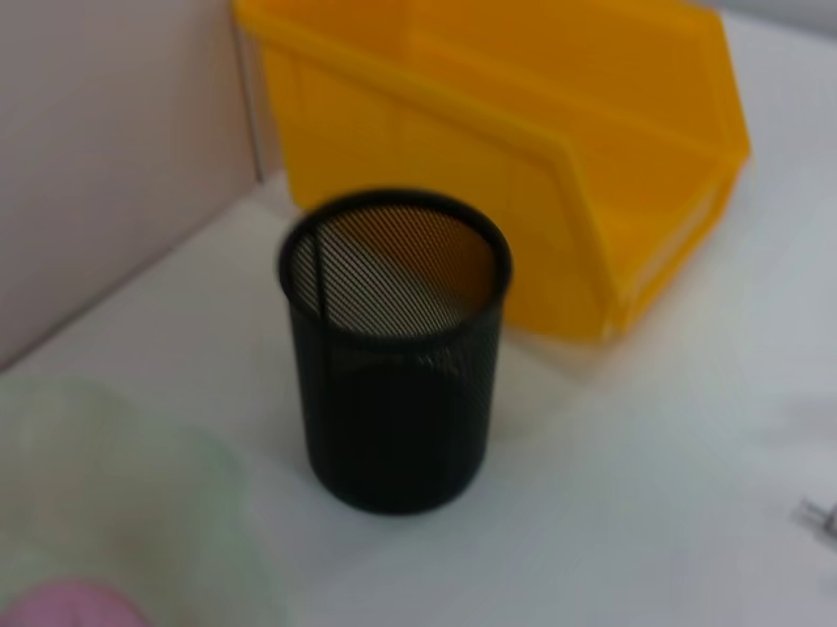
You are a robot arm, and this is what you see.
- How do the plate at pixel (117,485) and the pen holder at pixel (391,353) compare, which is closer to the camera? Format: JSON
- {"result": "pen holder"}
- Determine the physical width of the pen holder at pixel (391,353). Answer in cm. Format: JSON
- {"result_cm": 7.2}
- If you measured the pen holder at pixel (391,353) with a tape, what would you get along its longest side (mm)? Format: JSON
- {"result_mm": 128}
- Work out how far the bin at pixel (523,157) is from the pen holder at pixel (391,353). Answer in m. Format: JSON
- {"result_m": 0.111}
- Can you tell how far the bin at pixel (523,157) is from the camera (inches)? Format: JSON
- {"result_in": 12.5}
